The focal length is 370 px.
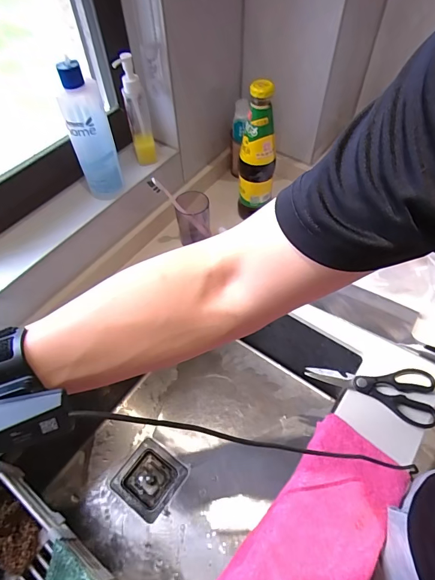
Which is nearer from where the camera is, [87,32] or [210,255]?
[210,255]

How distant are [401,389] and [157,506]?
0.494 meters

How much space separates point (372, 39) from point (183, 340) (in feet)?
2.627

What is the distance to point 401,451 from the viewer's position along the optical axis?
532mm

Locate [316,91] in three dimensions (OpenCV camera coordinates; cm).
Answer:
(27.7, -55.6, 104.9)

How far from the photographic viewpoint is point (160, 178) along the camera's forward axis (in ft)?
2.439

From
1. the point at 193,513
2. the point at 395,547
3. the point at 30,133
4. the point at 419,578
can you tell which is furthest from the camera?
the point at 30,133

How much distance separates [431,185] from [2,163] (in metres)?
1.547

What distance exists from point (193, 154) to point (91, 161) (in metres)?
0.562

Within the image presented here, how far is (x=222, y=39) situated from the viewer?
733 millimetres

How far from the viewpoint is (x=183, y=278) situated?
10.80 inches

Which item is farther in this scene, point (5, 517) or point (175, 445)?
point (175, 445)

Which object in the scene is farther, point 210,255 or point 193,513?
point 193,513

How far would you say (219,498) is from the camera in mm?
722

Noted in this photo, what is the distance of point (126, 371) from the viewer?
0.985 ft

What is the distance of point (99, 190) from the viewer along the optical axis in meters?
0.654

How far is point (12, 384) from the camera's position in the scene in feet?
0.921

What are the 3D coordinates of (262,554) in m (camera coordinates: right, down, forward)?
(0.056, 0.332, 0.470)

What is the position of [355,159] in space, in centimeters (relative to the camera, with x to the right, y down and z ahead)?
(7.4, -7.1, 20.2)

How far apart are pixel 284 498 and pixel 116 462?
0.396 meters

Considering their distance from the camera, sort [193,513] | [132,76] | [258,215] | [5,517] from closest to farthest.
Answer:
[258,215] → [5,517] → [132,76] → [193,513]

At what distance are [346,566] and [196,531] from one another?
32.3 centimetres

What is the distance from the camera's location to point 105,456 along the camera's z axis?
0.762 m
